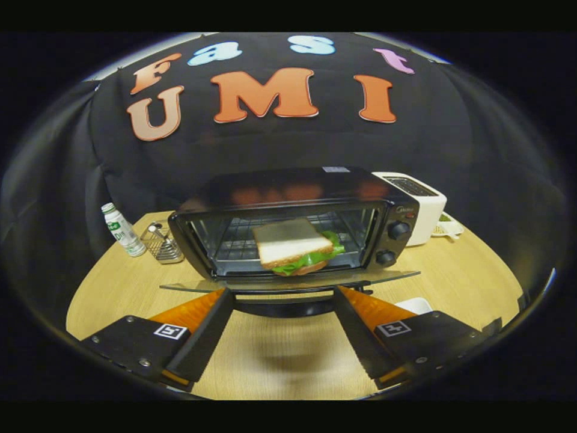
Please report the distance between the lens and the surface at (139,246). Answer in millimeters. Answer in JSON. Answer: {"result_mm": 439}
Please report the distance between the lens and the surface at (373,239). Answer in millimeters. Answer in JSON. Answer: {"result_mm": 279}
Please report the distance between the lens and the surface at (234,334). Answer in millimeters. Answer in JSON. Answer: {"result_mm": 247}
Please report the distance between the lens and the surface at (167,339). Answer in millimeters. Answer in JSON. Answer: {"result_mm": 58}
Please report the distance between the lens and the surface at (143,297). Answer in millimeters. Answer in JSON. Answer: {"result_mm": 304}
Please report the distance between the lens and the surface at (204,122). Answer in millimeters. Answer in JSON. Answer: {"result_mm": 591}
